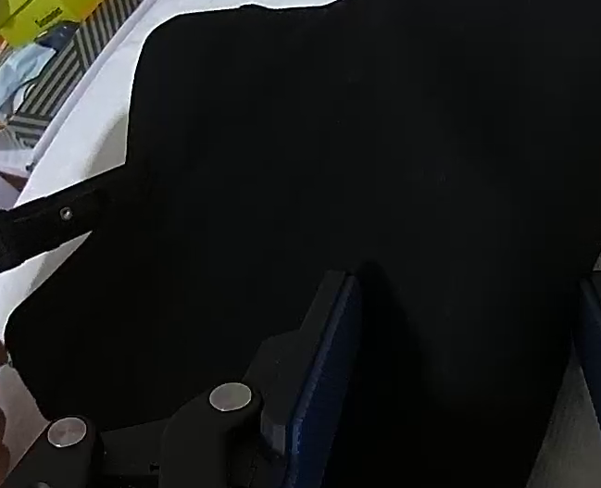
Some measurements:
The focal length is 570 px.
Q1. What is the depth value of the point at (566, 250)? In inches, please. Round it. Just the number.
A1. 4

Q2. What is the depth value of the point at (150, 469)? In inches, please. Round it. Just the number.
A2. 3

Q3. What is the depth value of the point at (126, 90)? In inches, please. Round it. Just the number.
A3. 15

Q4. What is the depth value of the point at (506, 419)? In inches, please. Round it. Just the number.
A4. 4

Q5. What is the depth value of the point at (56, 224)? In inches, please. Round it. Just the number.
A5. 8

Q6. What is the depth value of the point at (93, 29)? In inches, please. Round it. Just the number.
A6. 22

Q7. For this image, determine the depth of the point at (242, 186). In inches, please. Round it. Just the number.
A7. 7

